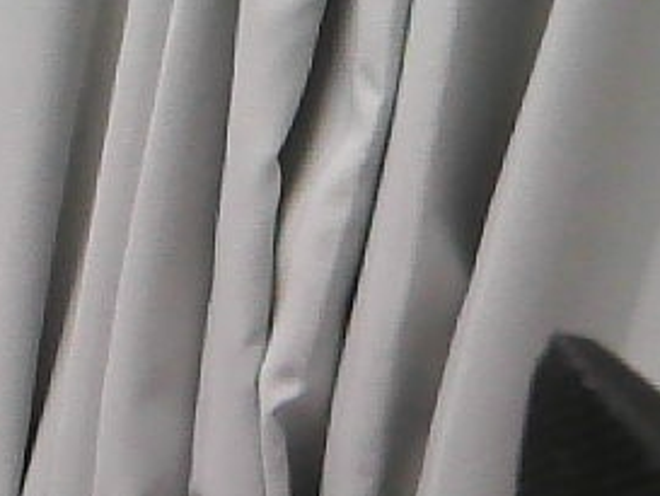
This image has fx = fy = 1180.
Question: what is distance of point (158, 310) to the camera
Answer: ~25.8 inches

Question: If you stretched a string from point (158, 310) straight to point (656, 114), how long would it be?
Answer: ~11.0 inches

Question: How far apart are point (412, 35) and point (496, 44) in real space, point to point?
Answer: ~1.7 inches

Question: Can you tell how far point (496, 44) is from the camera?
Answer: ~23.1 inches

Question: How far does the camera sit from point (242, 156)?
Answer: ~24.2 inches

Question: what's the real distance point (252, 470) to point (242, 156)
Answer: ~6.5 inches

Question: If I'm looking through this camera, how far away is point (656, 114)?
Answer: ~22.9 inches

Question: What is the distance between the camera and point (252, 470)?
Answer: ~25.3 inches

